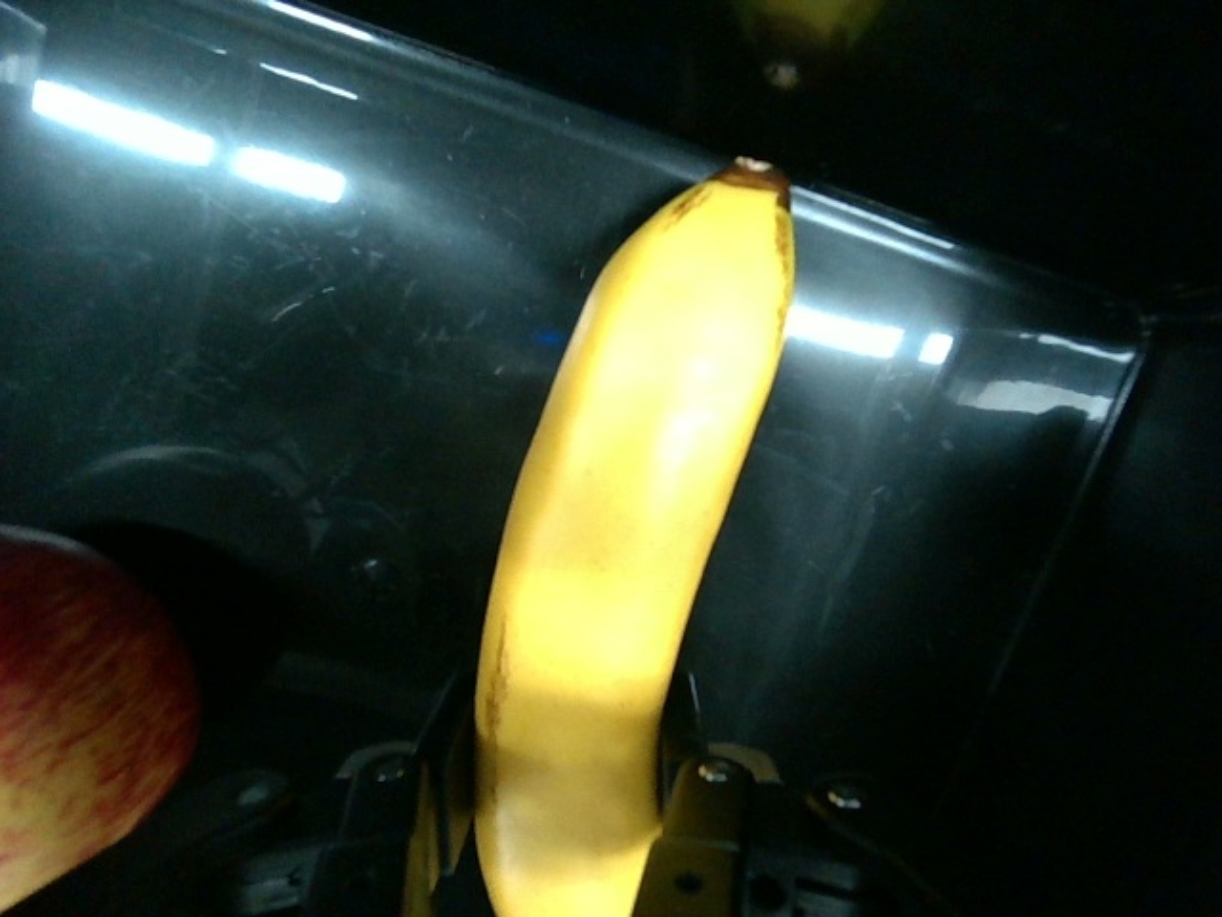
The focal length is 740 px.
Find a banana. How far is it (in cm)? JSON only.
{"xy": [669, 367], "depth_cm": 11.6}
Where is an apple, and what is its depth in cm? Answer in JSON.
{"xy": [100, 698], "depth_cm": 11.9}
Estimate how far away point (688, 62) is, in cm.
11.7
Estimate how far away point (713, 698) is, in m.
0.175
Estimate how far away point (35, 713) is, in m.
0.111
